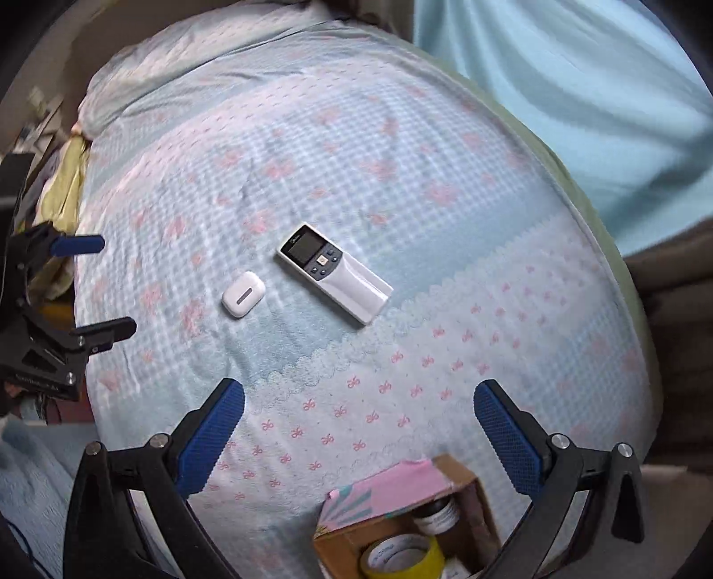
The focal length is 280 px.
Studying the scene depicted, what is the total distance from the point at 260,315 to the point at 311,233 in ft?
0.388

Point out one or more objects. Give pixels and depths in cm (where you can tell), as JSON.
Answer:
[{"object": "case", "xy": [243, 294], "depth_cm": 32.3}, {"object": "yellow tape roll", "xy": [401, 559]}, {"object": "dark jar", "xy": [437, 515], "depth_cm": 22.8}, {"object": "cardboard box", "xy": [401, 481], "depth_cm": 23.5}, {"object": "remote", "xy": [335, 273], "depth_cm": 32.2}]

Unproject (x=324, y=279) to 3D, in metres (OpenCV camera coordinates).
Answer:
(-0.038, -0.028, 0.319)

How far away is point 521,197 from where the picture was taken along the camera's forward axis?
350 mm

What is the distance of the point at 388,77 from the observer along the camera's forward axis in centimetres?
39.2

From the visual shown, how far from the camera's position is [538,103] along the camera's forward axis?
1.407 ft

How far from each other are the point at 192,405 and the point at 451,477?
0.319 meters

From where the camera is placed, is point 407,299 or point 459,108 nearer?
point 407,299

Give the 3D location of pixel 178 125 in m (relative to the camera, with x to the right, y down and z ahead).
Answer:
(-0.377, -0.375, 0.397)

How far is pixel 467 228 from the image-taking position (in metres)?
0.336

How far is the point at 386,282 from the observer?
323 mm

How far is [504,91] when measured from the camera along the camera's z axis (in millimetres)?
416

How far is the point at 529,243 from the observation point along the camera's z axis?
1.100 ft

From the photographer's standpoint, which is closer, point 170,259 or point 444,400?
point 444,400

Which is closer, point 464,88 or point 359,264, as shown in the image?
point 359,264

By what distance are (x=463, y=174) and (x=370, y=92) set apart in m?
0.231

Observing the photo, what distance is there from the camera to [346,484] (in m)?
0.274

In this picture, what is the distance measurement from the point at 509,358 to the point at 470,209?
20.5 cm
